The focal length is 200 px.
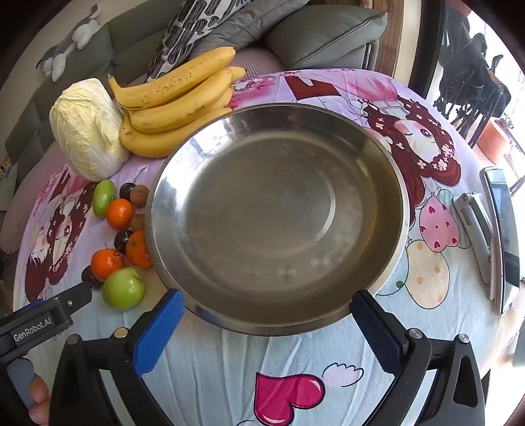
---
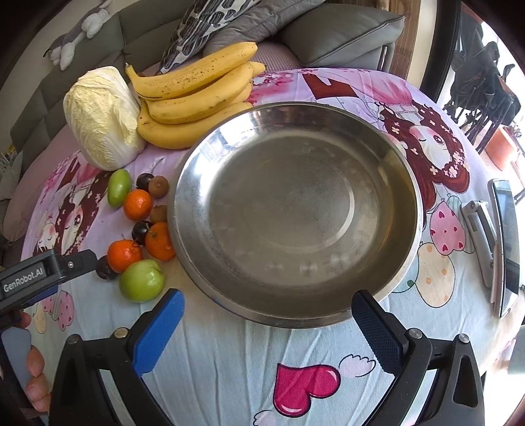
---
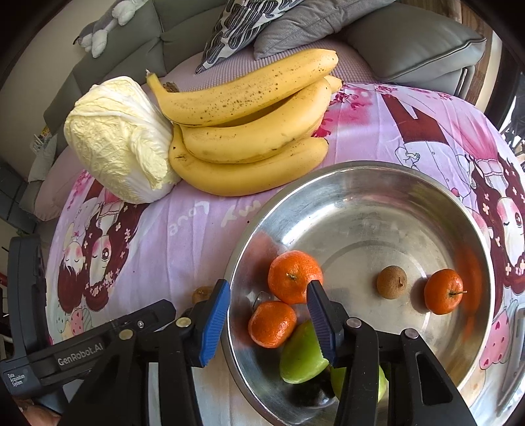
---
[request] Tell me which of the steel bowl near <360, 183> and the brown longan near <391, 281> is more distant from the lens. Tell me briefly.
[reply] That's the steel bowl.
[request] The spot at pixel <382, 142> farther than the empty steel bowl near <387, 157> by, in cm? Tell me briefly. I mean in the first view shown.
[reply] Estimated 4.4 cm.
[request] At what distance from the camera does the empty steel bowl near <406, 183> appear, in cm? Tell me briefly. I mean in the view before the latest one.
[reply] Its depth is about 15.5 cm.
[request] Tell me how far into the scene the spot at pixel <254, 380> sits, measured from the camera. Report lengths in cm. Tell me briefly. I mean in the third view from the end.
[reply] Looks like 11.9 cm.
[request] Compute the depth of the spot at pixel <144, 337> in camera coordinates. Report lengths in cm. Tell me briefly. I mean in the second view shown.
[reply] Looks like 6.2 cm.
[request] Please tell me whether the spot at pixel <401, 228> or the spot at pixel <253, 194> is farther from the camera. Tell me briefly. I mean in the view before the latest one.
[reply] The more distant is the spot at pixel <253, 194>.
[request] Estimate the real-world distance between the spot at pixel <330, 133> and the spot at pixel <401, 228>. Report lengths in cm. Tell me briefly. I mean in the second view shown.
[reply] 13.7 cm or so.
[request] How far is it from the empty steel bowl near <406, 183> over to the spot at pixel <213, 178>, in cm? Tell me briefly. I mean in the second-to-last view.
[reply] They're about 19.9 cm apart.
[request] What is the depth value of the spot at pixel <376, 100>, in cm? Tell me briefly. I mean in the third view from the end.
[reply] 24.7 cm from the camera.
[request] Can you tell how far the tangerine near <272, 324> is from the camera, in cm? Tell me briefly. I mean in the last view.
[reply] Estimated at 12.8 cm.
